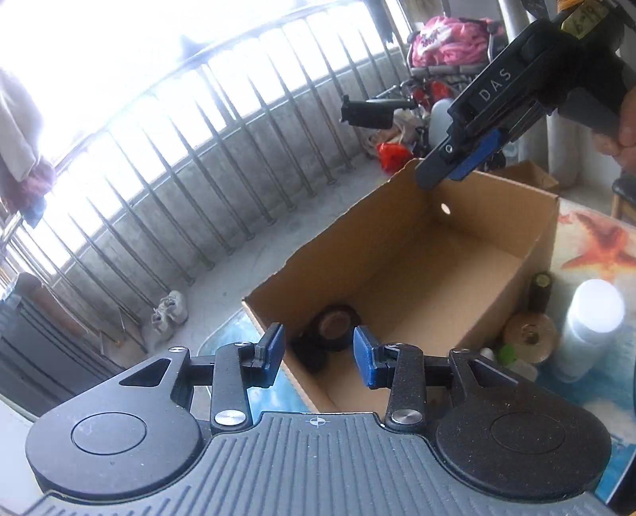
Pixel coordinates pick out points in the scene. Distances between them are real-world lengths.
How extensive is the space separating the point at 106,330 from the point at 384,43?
2.060 m

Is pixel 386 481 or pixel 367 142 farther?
pixel 367 142

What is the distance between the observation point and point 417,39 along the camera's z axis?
0.913 metres

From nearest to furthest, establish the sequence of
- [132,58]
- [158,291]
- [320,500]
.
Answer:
[320,500] → [132,58] → [158,291]

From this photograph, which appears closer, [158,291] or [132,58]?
[132,58]

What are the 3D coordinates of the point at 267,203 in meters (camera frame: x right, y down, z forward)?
(-0.335, -0.338, 1.627)

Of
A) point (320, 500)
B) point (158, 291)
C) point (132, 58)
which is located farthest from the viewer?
point (158, 291)

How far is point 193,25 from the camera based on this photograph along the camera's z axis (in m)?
0.987

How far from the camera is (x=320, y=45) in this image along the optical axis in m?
1.250

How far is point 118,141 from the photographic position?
1149 mm

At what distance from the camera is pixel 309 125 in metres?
1.505

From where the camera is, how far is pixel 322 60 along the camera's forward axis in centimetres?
133.5

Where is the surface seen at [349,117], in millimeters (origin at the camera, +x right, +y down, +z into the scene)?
(92, -577, 1074)

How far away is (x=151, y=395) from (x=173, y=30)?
5.336 feet

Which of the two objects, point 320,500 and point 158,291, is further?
point 158,291

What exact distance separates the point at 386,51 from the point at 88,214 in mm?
1959

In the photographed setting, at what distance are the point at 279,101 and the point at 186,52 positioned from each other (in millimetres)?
568

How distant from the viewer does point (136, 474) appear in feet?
0.118

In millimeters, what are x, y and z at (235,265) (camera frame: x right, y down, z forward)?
(-461, 10, 1452)

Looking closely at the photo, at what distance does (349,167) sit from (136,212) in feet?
4.157

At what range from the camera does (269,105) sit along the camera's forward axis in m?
1.368

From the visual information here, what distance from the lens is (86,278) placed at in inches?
53.55

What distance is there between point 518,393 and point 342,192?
155.4cm
